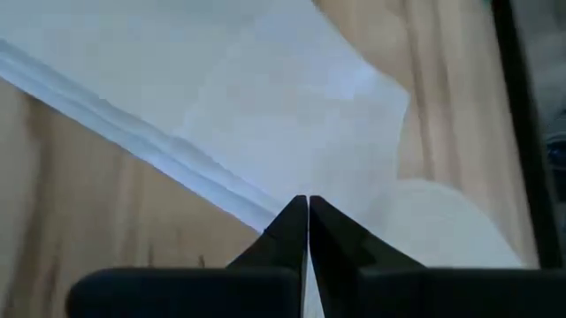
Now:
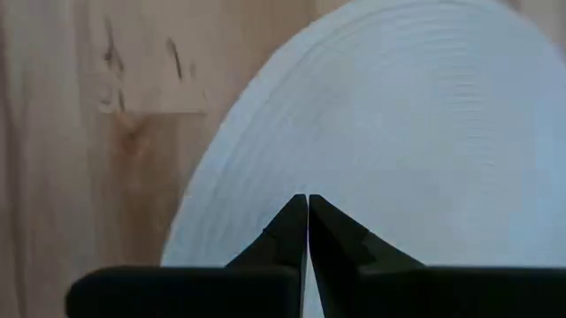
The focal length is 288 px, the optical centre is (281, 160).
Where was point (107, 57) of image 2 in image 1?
hidden
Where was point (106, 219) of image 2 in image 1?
out of view
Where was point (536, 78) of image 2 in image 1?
[477, 243]
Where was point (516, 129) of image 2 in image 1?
hidden
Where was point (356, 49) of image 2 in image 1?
hidden
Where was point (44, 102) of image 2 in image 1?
out of view
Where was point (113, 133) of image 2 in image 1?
out of view
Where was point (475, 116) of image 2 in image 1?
hidden
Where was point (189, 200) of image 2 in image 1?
out of view
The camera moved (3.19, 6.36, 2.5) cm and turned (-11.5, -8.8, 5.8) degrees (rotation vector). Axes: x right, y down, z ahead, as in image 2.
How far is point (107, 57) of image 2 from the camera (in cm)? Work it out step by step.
Same point in image 1: hidden, so can't triangulate
Depth by eye: about 9.9 cm
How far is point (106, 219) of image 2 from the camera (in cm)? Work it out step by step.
Same point in image 1: out of view, so can't triangulate
Depth by eye: about 9.7 cm
